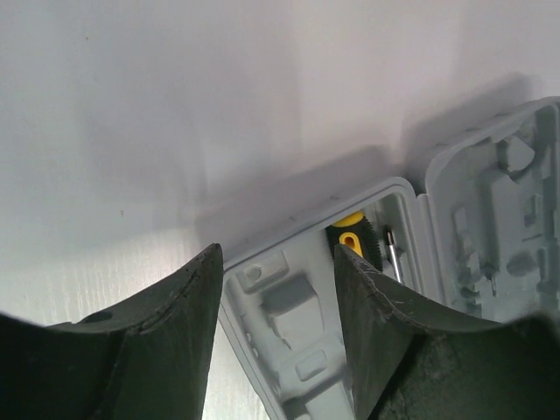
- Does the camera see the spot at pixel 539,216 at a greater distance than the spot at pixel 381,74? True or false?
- True.
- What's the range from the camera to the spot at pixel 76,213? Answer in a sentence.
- That's 14.7 centimetres.
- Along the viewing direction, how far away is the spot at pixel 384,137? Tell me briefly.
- Roughly 19.8 centimetres from the viewpoint.
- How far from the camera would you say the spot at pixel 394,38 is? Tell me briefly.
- Around 18.6 centimetres.
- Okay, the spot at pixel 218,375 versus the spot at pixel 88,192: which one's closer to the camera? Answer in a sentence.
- The closer one is the spot at pixel 88,192.
